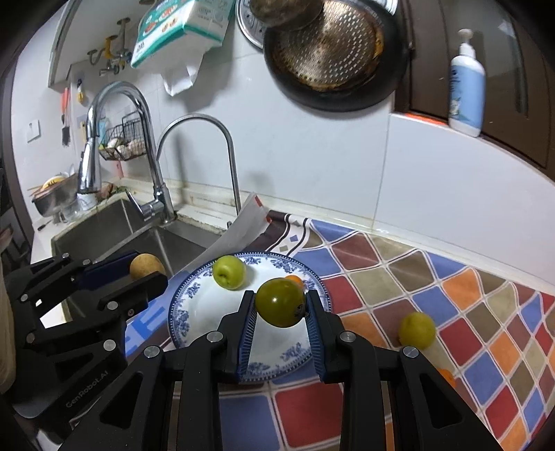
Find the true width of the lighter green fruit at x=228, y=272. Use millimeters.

49 mm

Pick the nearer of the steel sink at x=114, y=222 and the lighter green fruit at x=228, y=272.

the lighter green fruit

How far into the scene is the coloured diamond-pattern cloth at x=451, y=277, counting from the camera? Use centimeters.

27.7 cm

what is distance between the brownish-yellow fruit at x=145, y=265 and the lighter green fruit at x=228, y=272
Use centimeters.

15.8 cm

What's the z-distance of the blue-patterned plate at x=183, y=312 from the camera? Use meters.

0.261 m

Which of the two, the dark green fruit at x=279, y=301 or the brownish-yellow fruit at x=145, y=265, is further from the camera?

the brownish-yellow fruit

